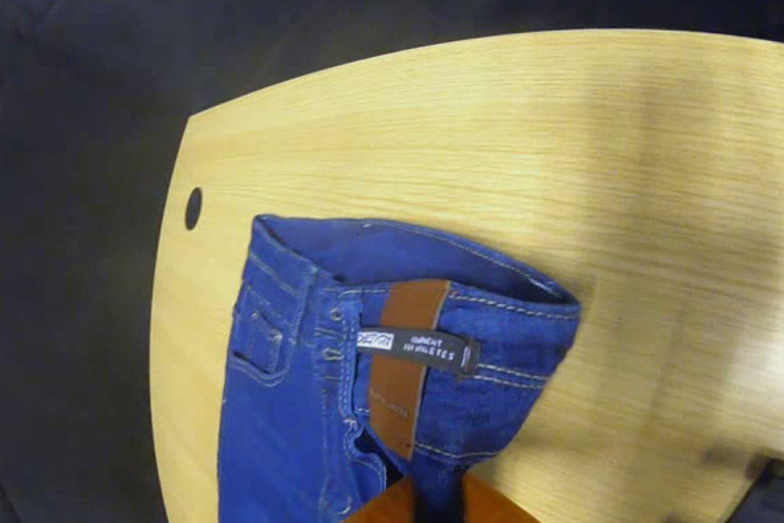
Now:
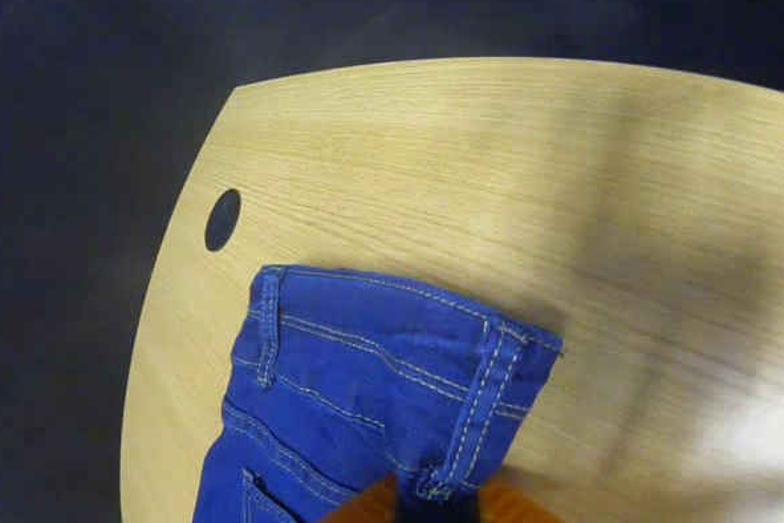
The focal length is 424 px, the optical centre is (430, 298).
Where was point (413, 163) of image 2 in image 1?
[282, 147]
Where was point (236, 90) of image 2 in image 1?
[192, 118]
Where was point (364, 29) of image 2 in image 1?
[273, 54]
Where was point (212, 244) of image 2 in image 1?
[190, 225]
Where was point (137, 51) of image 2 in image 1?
[111, 104]
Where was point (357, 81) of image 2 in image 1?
[256, 101]
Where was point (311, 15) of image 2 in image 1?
[231, 52]
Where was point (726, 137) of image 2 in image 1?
[415, 84]
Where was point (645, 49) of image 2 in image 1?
[518, 13]
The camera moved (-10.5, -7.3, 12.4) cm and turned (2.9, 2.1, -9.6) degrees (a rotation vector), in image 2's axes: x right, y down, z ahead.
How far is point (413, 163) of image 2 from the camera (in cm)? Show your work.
Match in image 1: (282, 147)
Lens distortion: too large to triangulate
Depth by eye: about 20.6 cm
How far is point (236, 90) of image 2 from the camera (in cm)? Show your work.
Match in image 1: (192, 118)
Lens distortion: too large to triangulate
Depth by eye: about 38.5 cm
